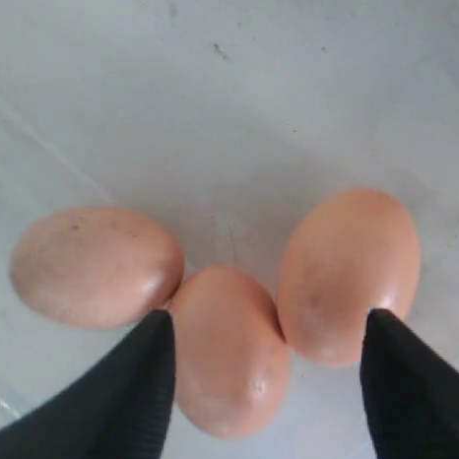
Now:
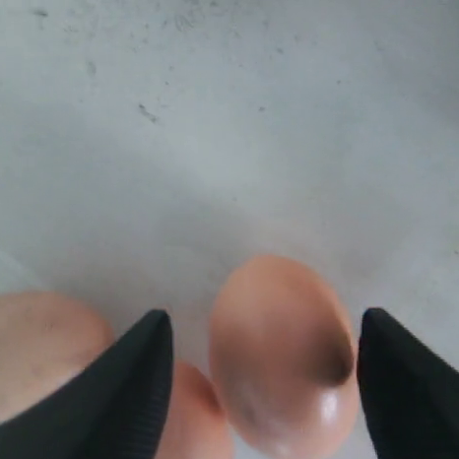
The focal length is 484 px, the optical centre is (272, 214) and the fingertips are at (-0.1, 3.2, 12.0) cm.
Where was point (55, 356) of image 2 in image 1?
[135, 261]
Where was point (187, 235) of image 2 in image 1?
[256, 167]
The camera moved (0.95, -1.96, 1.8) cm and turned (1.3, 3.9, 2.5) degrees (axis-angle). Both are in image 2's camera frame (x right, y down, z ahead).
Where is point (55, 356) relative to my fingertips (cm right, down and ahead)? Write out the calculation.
Match in image 1: (135, 261)
Lens distortion: small
Corrected for the turn = (135, 261) rotated by (-1.3, -3.9, -2.5) degrees = (101, 280)
Shift in y = 280 - 356 = -76 px
Pixels from centre = 280 - 214 = 66 px
Depth = (focal length * move down - pixels from centre * move ahead) / shift = (484 * (-1.96) - 66 * 1.8) / (-76) = (-948.64 - 118.8) / (-76) = -1067.44 / (-76) = 14.0 cm
Right of the camera = (x - centre x) * depth / focal length = (55 - 272) * 14.0 / 484 = -6.3 cm
Down from the camera = (y - centre y) * depth / focal length = (356 - 214) * 14.0 / 484 = 4.1 cm
Offset = (right, down, depth) - fingertips = (-6.3, 4.1, 14.0) - (-0.1, 3.2, 12.0) = (-6.2, 0.9, 2.0) cm
If I closed now, would that point be between the fingertips? no
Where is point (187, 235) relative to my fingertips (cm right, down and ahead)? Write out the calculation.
Match in image 1: (256, 167)
Lens distortion: small
Corrected for the turn = (256, 167) rotated by (-1.3, -3.9, -2.5) degrees = (221, 179)
Shift in y = 179 - 235 = -56 px
Pixels from centre = 179 - 214 = -35 px
Depth = (focal length * move down - pixels from centre * move ahead) / shift = (484 * (-1.96) - (-35) * 1.8) / (-56) = (-948.64 - (-63)) / (-56) = -885.64 / (-56) = 15.8 cm
Right of the camera = (x - centre x) * depth / focal length = (187 - 272) * 15.8 / 484 = -2.8 cm
Down from the camera = (y - centre y) * depth / focal length = (235 - 214) * 15.8 / 484 = 0.7 cm
Offset = (right, down, depth) - fingertips = (-2.8, 0.7, 15.8) - (-0.1, 3.2, 12.0) = (-2.7, -2.5, 3.8) cm
If I closed now, would that point be between the fingertips? no
